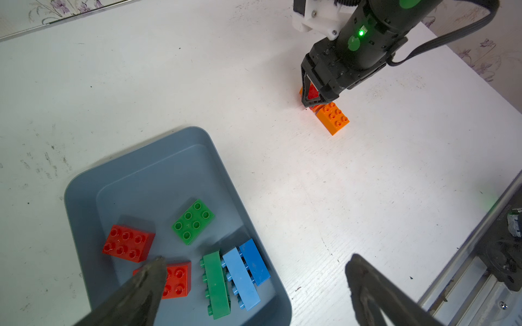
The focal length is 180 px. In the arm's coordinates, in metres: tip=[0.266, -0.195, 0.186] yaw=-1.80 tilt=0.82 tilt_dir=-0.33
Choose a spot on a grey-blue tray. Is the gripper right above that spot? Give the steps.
Grey-blue tray: pixel (84, 197)
Going straight down, the gripper lands at: (245, 245)
Error right in the picture ≈ -0.213 m
Error up in the picture ≈ 0.054 m
Picture right, in the arm's axes = (cos(yaw), sin(yaw)) = (cos(-1.80), sin(-1.80)) = (-0.227, -0.974)
Picture up, in the arm's axes = (-sin(yaw), cos(yaw)) = (0.974, -0.227)
Move = error right · picture right + error up · picture up = -0.213 · (-0.227, -0.974) + 0.054 · (0.974, -0.227) = (0.101, 0.195) m
Goal = tip + move = (0.266, -0.195) + (0.101, 0.195) = (0.367, 0.000) m
Length of the move = √(0.101² + 0.195²) = 0.220 m
Lined up (within 0.02 m)? 0.220 ≥ 0.02, so no
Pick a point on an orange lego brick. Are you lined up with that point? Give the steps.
Orange lego brick: pixel (333, 118)
Going straight down, the gripper lands at: (245, 245)
Error right in the picture ≈ 0.149 m
Error up in the picture ≈ 0.190 m
Picture right, in the arm's axes = (cos(yaw), sin(yaw)) = (cos(-1.80), sin(-1.80)) = (-0.227, -0.974)
Picture up, in the arm's axes = (-sin(yaw), cos(yaw)) = (0.974, -0.227)
Move = error right · picture right + error up · picture up = 0.149 · (-0.227, -0.974) + 0.190 · (0.974, -0.227) = (0.151, -0.188) m
Goal = tip + move = (0.266, -0.195) + (0.151, -0.188) = (0.417, -0.383) m
Length of the move = √(0.151² + (-0.188)²) = 0.241 m
Lined up (within 0.02 m)? 0.241 ≥ 0.02, so no
